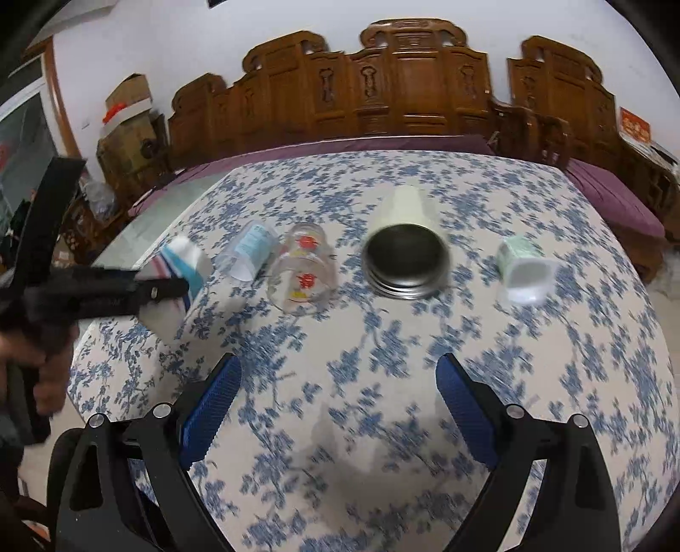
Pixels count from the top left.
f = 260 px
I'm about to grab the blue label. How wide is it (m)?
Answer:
about 0.043 m
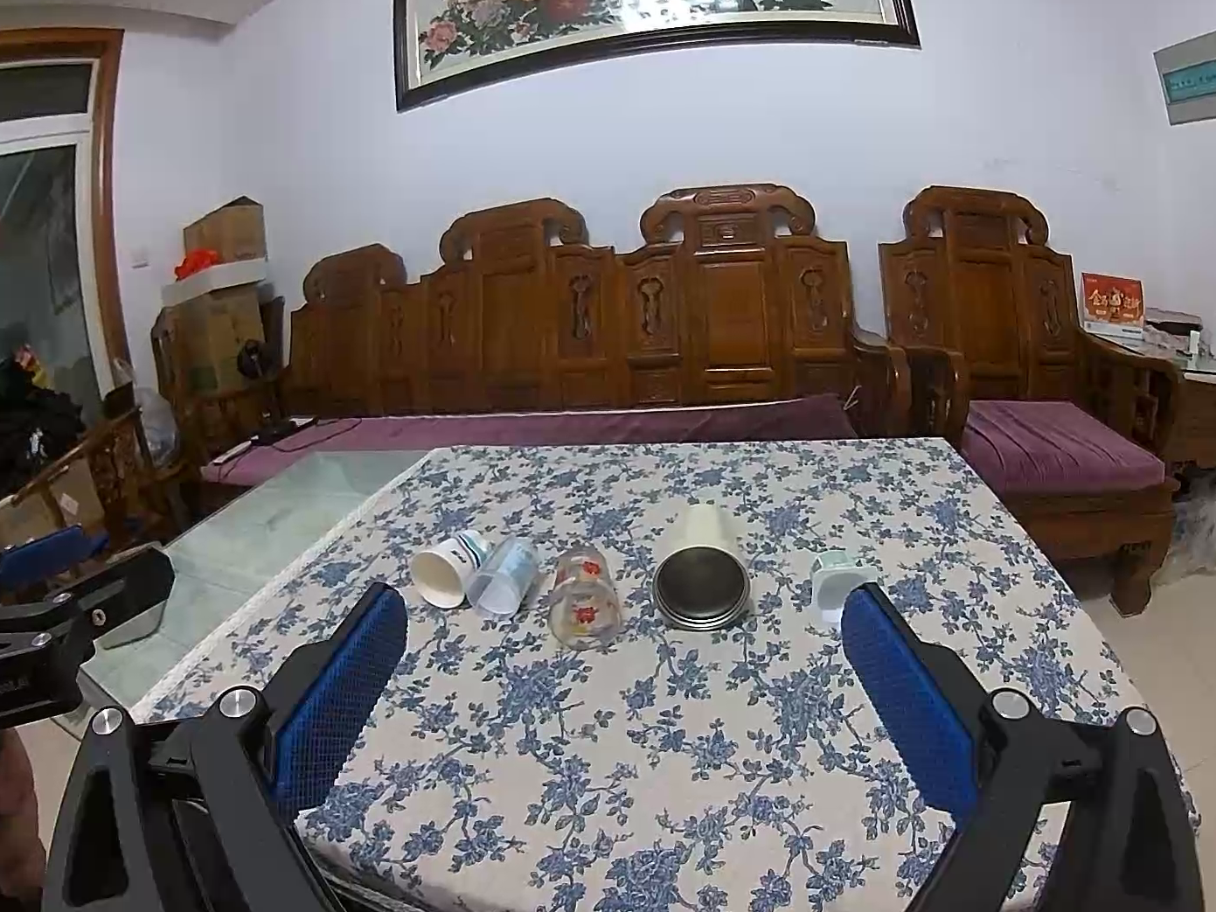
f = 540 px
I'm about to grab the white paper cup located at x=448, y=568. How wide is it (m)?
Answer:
about 0.063 m
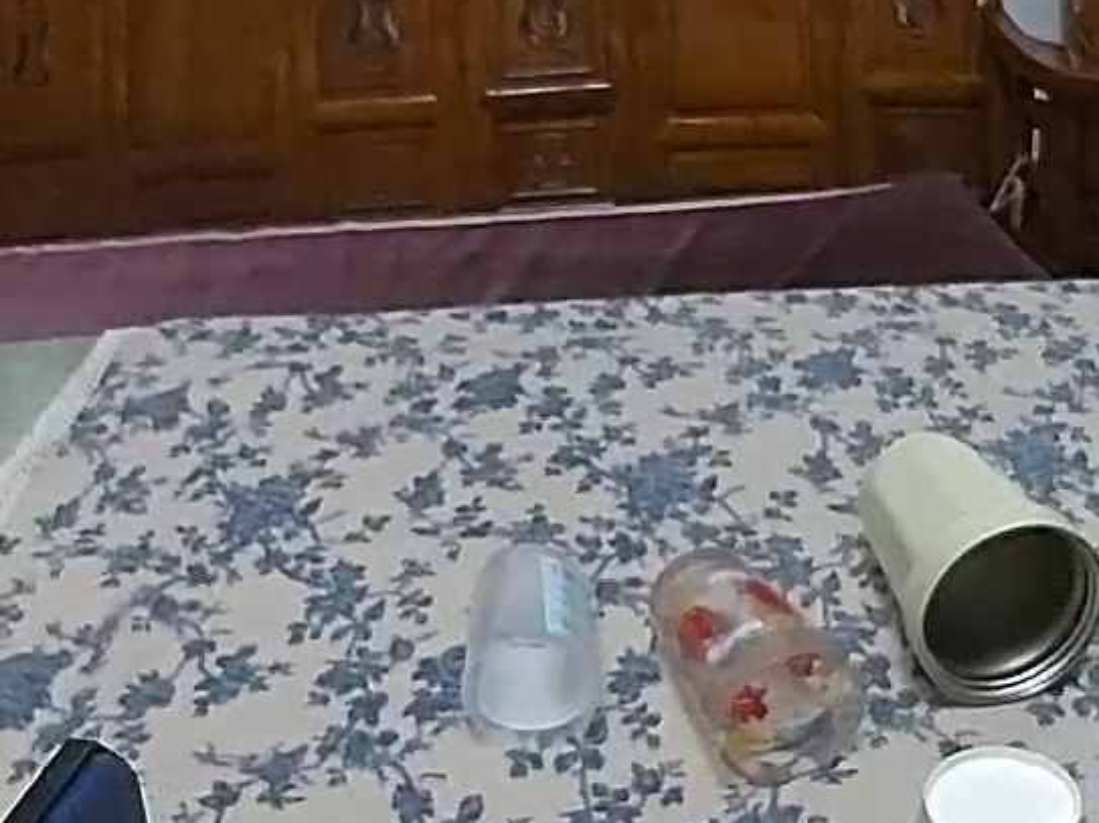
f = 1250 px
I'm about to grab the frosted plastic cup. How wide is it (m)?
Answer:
about 0.056 m
